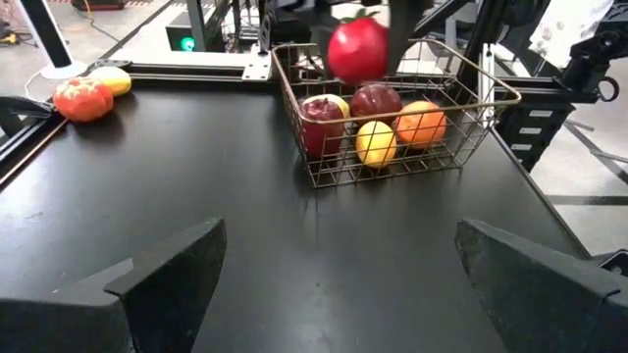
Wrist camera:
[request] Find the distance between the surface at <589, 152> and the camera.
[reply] Around 204.5 cm
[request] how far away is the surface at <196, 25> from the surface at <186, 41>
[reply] Around 46.4 cm
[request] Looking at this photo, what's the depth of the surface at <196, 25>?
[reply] Around 161.3 cm
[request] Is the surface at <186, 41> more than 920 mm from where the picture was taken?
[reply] Yes
